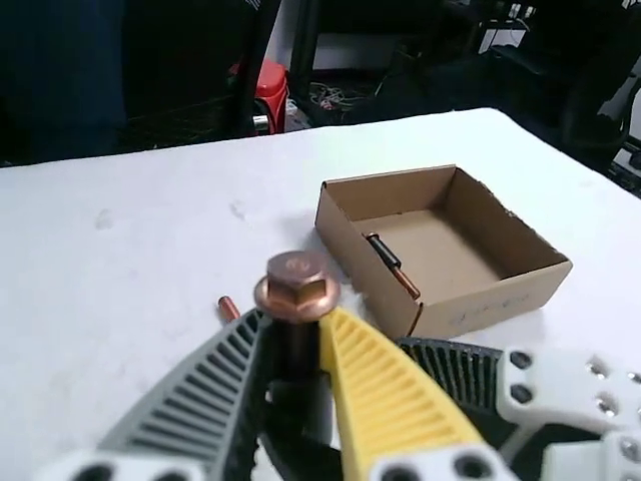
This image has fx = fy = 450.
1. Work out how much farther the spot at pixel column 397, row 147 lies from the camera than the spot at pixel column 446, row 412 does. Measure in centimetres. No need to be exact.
47
